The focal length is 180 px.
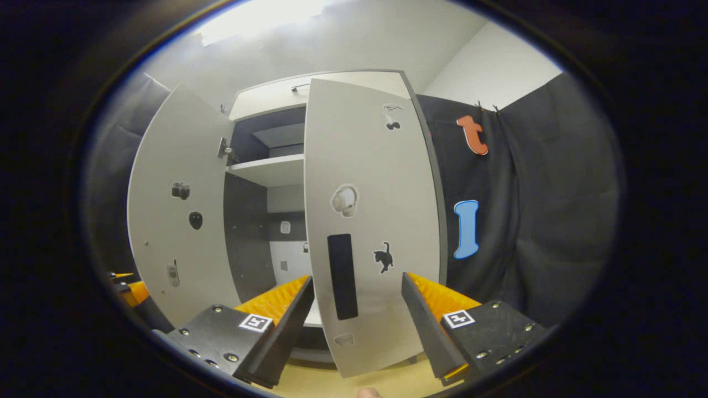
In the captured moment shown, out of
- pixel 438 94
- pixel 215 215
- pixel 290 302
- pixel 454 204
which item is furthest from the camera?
pixel 438 94

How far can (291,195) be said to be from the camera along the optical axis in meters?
0.595

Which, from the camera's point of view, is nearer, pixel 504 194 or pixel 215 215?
pixel 215 215

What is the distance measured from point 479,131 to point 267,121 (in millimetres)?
990

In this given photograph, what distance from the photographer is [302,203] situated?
1.963 ft

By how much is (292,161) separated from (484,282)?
1.064 m

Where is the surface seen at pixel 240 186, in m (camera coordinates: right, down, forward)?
(-0.297, -0.049, 0.395)

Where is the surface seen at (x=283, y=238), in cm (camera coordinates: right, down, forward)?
(-25.1, 14.3, 58.2)

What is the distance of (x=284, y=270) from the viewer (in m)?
0.572

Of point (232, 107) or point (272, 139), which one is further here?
point (272, 139)

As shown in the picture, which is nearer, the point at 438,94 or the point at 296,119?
the point at 296,119

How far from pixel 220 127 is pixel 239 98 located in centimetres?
15.7

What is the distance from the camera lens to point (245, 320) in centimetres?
6.1

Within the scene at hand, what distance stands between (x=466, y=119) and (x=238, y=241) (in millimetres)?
1149

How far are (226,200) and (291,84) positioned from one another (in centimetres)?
38.6

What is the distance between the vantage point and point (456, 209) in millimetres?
705

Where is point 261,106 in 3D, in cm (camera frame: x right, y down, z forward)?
(-24.2, -28.5, 35.1)

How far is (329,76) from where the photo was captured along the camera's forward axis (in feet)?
1.243

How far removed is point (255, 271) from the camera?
1.399 ft

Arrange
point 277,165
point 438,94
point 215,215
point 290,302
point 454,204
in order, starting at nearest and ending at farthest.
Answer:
1. point 290,302
2. point 215,215
3. point 277,165
4. point 454,204
5. point 438,94

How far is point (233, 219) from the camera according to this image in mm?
353

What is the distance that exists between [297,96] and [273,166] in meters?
0.218

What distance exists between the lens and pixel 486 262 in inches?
26.81
